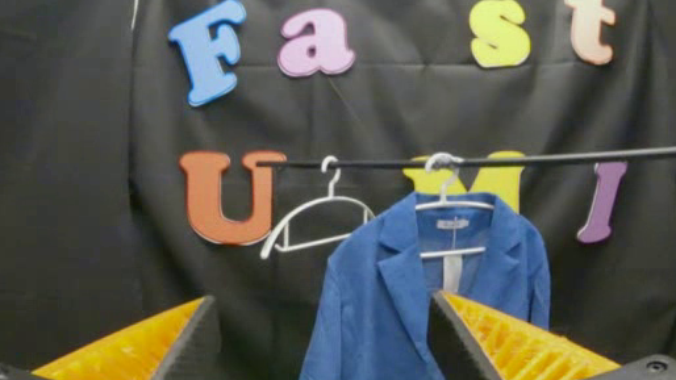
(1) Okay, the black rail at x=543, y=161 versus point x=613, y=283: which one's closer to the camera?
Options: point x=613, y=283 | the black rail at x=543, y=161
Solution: the black rail at x=543, y=161
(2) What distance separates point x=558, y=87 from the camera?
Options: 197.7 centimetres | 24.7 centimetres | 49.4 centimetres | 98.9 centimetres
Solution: 98.9 centimetres
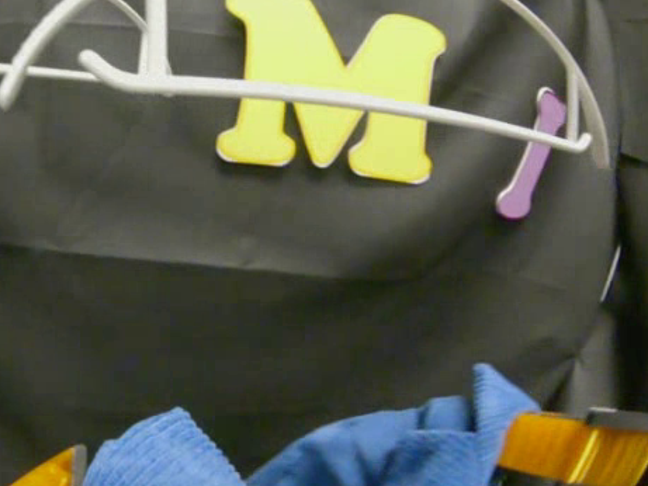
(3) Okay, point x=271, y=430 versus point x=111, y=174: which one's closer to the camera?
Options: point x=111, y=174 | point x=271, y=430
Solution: point x=111, y=174
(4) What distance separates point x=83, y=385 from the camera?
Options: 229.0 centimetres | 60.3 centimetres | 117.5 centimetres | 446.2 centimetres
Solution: 60.3 centimetres
